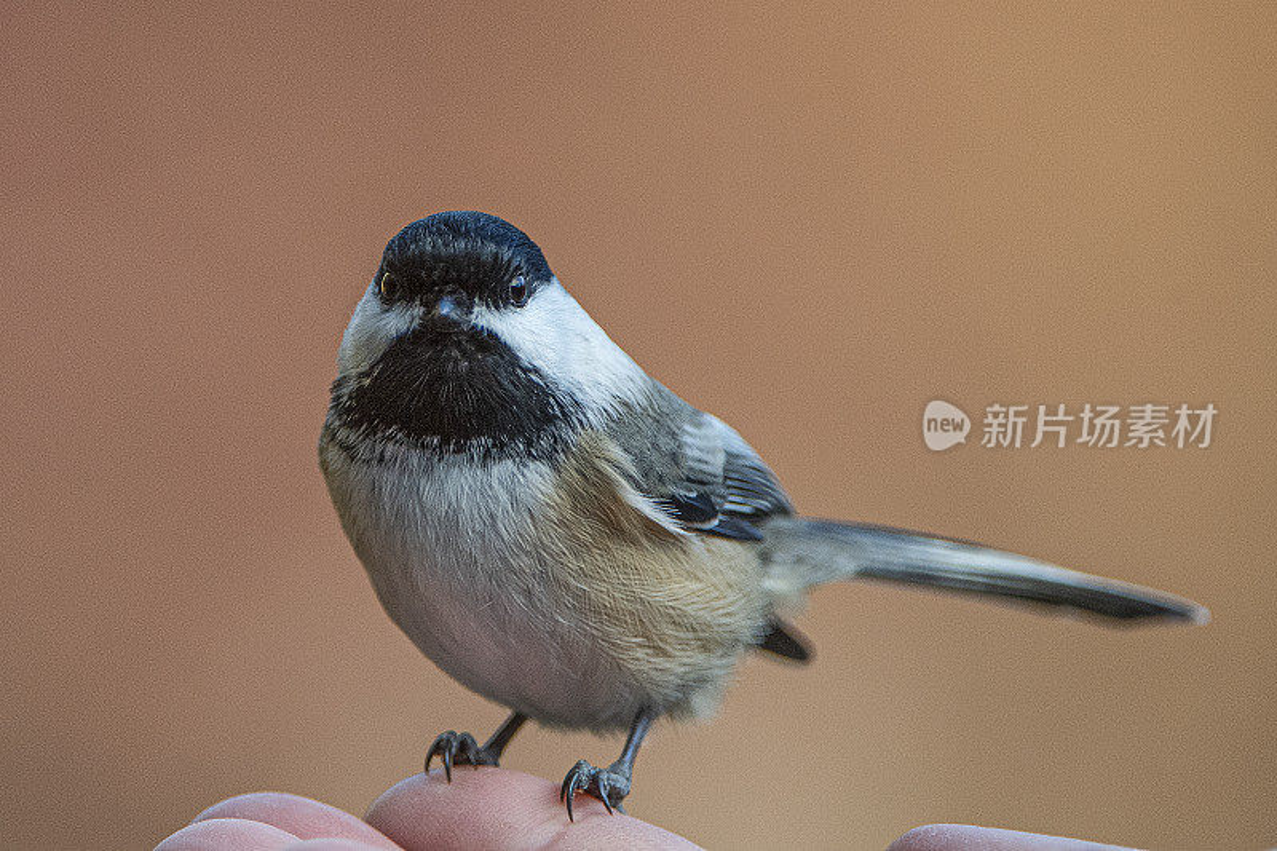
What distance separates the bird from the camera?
7.4 in

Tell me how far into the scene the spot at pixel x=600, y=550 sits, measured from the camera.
7.5 in

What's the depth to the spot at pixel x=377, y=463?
7.3 in

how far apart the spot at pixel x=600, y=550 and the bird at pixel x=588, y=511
0.2 in

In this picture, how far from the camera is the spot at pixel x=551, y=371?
7.3 in

